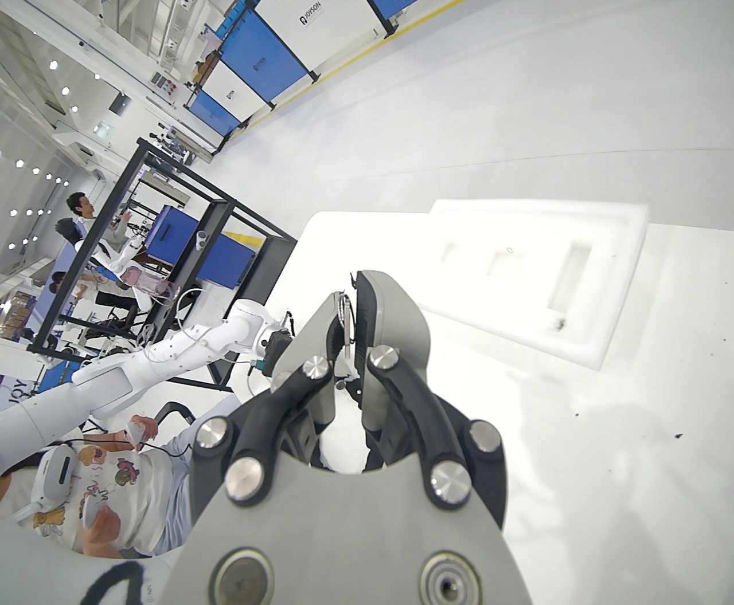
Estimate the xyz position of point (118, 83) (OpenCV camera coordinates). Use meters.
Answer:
(-3.902, -3.398, 4.137)

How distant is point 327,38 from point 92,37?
3835mm

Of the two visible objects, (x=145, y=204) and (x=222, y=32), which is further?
(x=145, y=204)

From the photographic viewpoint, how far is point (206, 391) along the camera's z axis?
2.14m

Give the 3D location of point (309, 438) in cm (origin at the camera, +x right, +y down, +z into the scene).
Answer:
(-1.5, 4.7, 8.5)

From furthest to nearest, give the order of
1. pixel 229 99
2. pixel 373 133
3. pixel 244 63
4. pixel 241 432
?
pixel 229 99 > pixel 244 63 > pixel 373 133 > pixel 241 432

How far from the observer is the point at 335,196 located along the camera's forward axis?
1.99 meters

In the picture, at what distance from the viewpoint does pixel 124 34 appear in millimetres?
4195

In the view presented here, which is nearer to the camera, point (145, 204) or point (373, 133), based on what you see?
point (373, 133)

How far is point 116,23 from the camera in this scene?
3.87 meters

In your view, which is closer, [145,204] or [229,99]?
[145,204]

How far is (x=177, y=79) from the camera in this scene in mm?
4671

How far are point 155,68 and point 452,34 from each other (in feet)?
17.20

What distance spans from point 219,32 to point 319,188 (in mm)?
2990

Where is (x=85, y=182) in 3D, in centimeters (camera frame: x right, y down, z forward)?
(-511.8, -203.5, 484.3)

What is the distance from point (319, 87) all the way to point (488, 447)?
4.04 metres

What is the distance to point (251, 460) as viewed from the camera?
0.06 m

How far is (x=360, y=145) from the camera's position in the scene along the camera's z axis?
2.06 metres

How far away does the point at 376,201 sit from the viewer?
1.66 metres

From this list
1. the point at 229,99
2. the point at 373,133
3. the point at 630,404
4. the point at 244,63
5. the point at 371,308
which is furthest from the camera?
the point at 229,99

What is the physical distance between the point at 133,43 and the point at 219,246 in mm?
5442

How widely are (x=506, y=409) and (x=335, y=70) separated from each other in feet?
12.76

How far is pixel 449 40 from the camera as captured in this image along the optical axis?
1.85 m
